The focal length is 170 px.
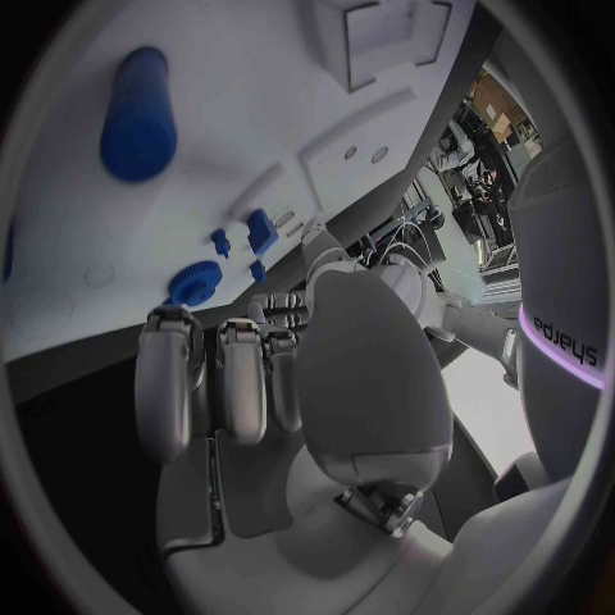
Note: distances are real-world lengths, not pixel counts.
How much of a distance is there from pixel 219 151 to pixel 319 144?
0.07 m

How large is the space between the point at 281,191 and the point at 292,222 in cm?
5.8

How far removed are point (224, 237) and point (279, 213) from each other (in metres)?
0.06

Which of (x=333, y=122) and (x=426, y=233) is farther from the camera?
(x=426, y=233)

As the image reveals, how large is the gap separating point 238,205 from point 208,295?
0.320ft

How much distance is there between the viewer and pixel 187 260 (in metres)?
0.14

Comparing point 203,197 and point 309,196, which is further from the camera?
point 309,196

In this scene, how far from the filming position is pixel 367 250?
4.425ft

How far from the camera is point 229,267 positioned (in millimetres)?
205

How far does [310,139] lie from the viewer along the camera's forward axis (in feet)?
0.34

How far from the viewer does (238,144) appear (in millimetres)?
76

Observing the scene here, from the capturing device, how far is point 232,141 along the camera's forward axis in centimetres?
7.2

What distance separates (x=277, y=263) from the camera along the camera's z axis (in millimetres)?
318

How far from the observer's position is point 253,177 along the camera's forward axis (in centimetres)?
10.7

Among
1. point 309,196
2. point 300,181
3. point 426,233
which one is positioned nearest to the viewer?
point 300,181

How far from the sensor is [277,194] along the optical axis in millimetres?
130

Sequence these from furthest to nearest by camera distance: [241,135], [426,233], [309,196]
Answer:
[426,233] > [309,196] > [241,135]

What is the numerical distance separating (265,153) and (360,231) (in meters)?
0.45

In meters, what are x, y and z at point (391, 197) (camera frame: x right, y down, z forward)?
(0.218, -0.217, 0.361)

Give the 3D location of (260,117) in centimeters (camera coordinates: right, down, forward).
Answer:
(-2.3, -8.1, 6.9)

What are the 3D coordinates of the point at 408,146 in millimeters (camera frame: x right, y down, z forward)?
(136, -167, 162)

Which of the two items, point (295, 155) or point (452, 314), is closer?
point (295, 155)

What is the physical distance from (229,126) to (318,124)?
63mm
